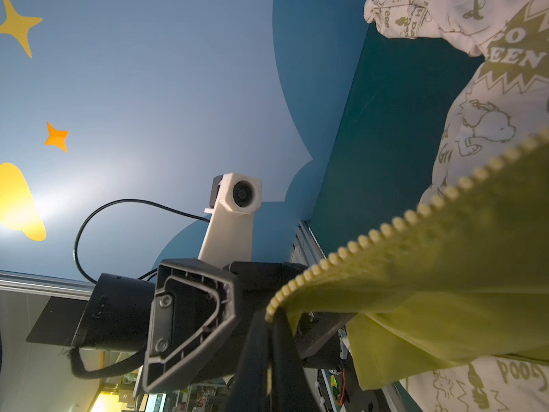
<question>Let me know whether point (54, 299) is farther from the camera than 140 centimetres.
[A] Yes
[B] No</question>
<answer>B</answer>
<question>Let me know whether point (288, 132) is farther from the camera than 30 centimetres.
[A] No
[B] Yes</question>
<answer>B</answer>
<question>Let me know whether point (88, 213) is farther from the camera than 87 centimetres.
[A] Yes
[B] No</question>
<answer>B</answer>
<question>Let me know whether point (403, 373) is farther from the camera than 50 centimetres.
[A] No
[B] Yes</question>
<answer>A</answer>
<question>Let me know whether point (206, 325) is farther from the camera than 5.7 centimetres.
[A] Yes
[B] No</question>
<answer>A</answer>
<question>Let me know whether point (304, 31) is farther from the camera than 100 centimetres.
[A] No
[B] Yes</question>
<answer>A</answer>
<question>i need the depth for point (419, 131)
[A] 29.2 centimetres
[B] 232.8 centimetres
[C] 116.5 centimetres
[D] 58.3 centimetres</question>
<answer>A</answer>
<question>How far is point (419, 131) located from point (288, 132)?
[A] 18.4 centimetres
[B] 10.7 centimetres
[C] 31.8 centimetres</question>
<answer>C</answer>
